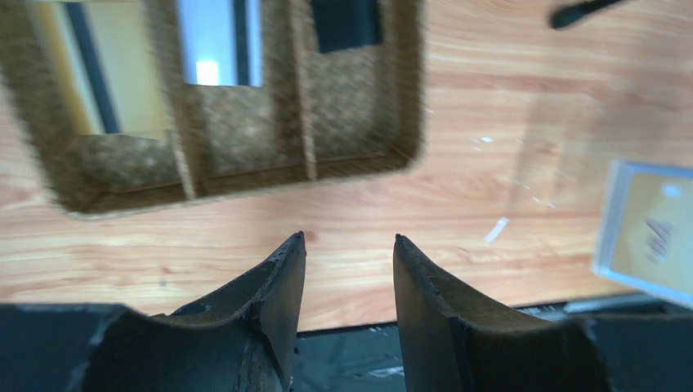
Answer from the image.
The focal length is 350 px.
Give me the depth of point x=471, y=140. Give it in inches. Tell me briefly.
The camera is separated from point x=471, y=140 by 13.5 in.
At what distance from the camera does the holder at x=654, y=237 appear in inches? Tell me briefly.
From the lens, the holder at x=654, y=237 is about 10.9 in away.
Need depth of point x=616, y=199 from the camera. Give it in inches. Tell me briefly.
From where the picture was taken, point x=616, y=199 is about 11.6 in away.
